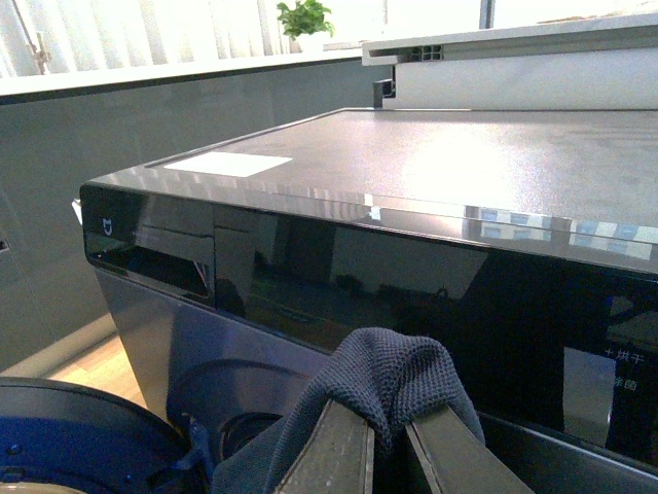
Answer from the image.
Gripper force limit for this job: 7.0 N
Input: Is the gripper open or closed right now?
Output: The gripper is closed, or nearly so, around a piece of dark cloth.
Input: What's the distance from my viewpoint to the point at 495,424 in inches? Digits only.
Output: 8.7
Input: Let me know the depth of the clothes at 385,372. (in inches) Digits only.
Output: 3.3
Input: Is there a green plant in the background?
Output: Yes, there is.
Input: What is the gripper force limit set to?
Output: 7.0 N
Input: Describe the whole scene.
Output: A gripper holds a dark blue-grey cloth in front of a washing machine with a glossy black front panel. The machine's round door is open at the lower left, and a white sheet or label lies on its top. A grey wall, a white ledge and a green plant are visible behind it.
